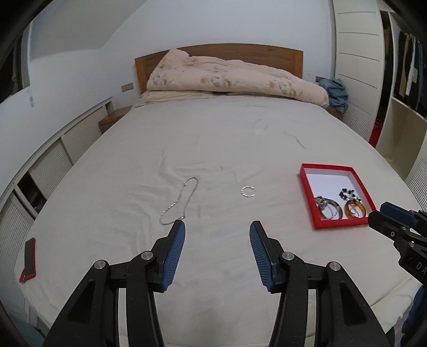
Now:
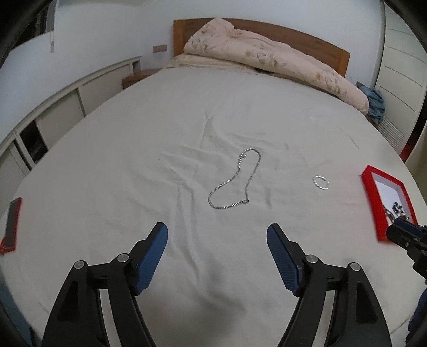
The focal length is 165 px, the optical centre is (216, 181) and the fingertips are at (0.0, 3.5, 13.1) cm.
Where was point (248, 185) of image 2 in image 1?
[186, 206]
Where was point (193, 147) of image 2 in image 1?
[149, 185]
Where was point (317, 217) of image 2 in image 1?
[239, 220]
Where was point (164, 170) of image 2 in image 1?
[130, 204]
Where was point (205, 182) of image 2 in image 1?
[158, 208]
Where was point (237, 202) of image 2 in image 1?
[177, 219]
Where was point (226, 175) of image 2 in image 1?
[171, 201]
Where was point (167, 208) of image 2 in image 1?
[134, 230]
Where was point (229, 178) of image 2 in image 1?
[173, 203]
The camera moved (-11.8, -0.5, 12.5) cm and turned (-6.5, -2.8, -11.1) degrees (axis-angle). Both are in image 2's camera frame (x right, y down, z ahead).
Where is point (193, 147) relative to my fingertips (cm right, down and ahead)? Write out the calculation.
Match in image 1: (149, 185)
Lens distortion: too large to triangulate
Depth by eye ≈ 34.7 cm
Right of the camera ≈ -5.0 cm
Down from the camera ≈ -7.4 cm
Offset = (right, down, depth) - fingertips = (-5.0, -7.4, 34.7) - (0.0, 3.5, 13.1) = (-5.0, -10.9, 21.6) cm
Would closing now pinch that exact spot? no
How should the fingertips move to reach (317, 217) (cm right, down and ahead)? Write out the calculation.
Match in image 1: (239, 220)
Lens distortion: too large to triangulate
Depth by eye ≈ 24.2 cm
Right of the camera ≈ 17.4 cm
Down from the camera ≈ 6.2 cm
Offset = (right, down, depth) - fingertips = (17.4, 6.2, 24.2) - (0.0, 3.5, 13.1) = (17.4, 2.7, 11.1) cm
Would closing now pinch that exact spot? no
